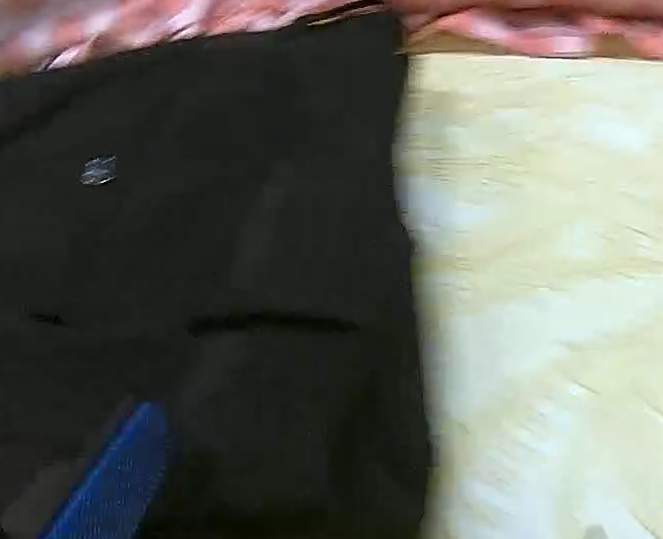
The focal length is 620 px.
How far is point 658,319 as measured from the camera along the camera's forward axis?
17.4 cm

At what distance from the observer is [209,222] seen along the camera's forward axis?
19.1cm

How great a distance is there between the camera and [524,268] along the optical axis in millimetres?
199

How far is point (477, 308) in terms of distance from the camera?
19.1 cm

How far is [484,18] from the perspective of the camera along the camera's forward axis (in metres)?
0.300

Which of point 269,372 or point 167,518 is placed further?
point 269,372

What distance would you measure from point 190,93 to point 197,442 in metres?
0.153

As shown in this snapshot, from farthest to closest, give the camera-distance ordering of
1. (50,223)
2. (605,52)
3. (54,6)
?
(54,6), (605,52), (50,223)

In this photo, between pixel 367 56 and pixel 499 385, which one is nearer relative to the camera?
pixel 499 385

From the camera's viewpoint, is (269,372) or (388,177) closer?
(269,372)

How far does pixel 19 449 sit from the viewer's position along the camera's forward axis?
5.75 inches

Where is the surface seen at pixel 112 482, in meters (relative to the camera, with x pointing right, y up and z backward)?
(-0.036, -0.035, -0.094)

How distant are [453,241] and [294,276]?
7.3cm

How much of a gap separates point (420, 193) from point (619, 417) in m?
0.113

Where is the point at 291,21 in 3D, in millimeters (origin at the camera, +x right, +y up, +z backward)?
(-24, 132, -317)

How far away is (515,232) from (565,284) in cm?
2.9

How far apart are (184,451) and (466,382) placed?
0.085 meters

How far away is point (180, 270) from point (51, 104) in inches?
5.45

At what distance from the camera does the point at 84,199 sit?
0.691ft

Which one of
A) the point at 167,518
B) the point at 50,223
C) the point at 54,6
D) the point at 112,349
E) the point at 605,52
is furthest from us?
the point at 54,6

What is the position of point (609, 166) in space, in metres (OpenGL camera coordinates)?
(0.109, 0.040, -0.226)

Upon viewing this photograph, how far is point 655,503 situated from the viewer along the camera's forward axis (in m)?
0.137

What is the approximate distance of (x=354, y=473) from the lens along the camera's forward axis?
124 millimetres
